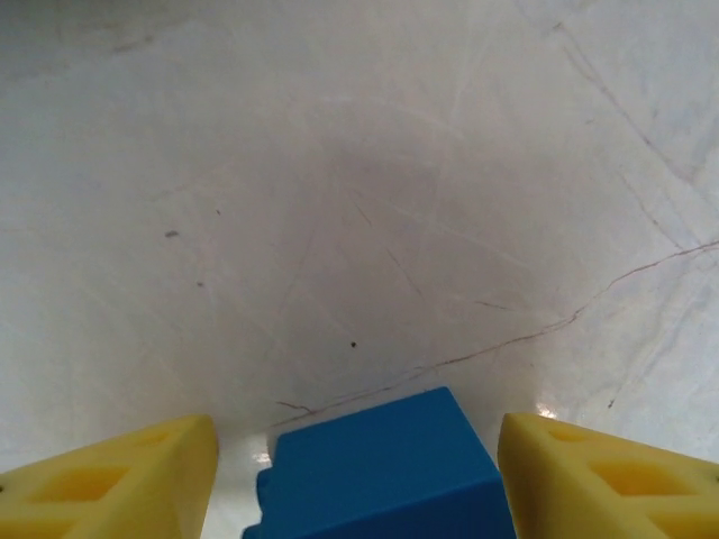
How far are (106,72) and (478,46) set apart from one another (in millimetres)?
70

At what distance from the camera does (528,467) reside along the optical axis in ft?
0.26

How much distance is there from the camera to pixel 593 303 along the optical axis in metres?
0.09

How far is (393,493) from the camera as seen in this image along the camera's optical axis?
0.224 ft

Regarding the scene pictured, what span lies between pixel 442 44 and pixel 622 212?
5.1 cm

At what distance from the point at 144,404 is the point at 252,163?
5.5cm

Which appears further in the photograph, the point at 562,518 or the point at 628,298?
the point at 628,298

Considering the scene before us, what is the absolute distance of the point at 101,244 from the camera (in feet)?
0.28

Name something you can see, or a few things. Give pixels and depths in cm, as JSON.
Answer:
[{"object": "blue lego", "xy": [382, 472], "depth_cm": 7.4}]

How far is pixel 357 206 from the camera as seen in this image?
88 millimetres

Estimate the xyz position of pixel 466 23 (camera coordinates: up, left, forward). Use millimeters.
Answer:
(47, -22, 83)

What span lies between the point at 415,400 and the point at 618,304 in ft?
0.16

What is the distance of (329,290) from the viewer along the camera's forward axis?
9.1 centimetres

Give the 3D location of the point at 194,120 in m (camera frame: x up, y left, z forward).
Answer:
(0.029, 0.030, 0.084)

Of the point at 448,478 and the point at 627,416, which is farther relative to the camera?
the point at 627,416

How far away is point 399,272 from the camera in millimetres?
91

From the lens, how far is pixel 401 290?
0.300ft
